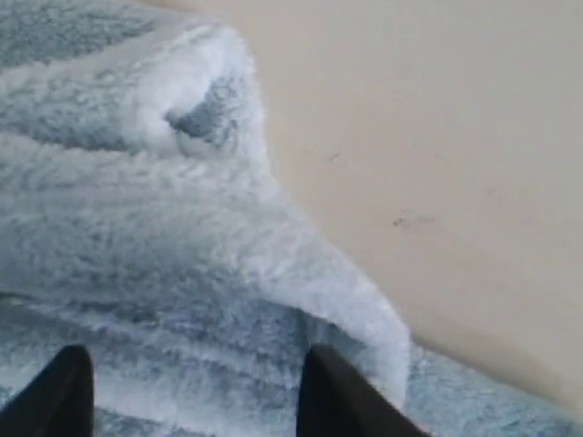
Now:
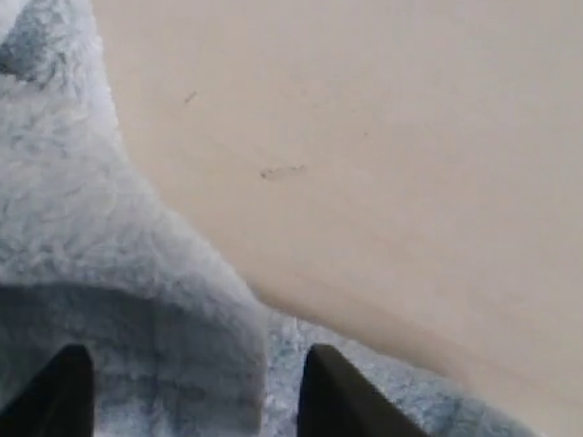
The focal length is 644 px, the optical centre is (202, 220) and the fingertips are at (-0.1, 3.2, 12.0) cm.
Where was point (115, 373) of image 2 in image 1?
[275, 382]
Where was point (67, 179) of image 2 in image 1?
[263, 221]
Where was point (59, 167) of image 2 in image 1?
[256, 212]
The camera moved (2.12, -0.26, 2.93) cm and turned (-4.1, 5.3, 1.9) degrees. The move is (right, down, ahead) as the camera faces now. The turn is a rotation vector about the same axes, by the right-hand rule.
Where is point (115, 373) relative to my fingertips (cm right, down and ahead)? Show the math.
Same point in image 1: (275, 382)
Lens distortion: small
Corrected for the turn = (275, 382) rotated by (4.1, -5.3, -1.9) degrees = (219, 331)
Shift in x = 219 - 115 = 104 px
Pixels from centre = 219 - 202 = 17 px
Depth = (focal length * move right - pixels from centre * move ahead) / shift = (644 * 2.12 - 17 * 2.93) / 104 = (1365.28 - 49.81) / 104 = 1315.47 / 104 = 12.6 cm
Right of the camera = (x - centre x) * depth / focal length = (115 - 202) * 12.6 / 644 = -1.7 cm
Down from the camera = (y - centre y) * depth / focal length = (373 - 220) * 12.6 / 644 = 3.0 cm
Offset = (right, down, depth) - fingertips = (-1.7, 3.0, 12.6) - (-0.1, 3.2, 12.0) = (-1.6, -0.2, 0.6) cm
Is that point where the fingertips would close? maybe
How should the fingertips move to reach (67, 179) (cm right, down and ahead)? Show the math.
Same point in image 1: (263, 221)
Lens distortion: small
Corrected for the turn = (263, 221) rotated by (4.1, -5.3, -1.9) degrees = (203, 174)
Shift in x = 203 - 67 = 136 px
Pixels from centre = 203 - 202 = 1 px
Depth = (focal length * move right - pixels from centre * move ahead) / shift = (644 * 2.12 - 1 * 2.93) / 136 = (1365.28 - 2.93) / 136 = 1362.35 / 136 = 10.0 cm
Right of the camera = (x - centre x) * depth / focal length = (67 - 202) * 10.0 / 644 = -2.1 cm
Down from the camera = (y - centre y) * depth / focal length = (179 - 220) * 10.0 / 644 = -0.6 cm
Offset = (right, down, depth) - fingertips = (-2.1, -0.6, 10.0) - (-0.1, 3.2, 12.0) = (-2.0, -3.8, -2.0) cm
Is that point where the fingertips would close? no
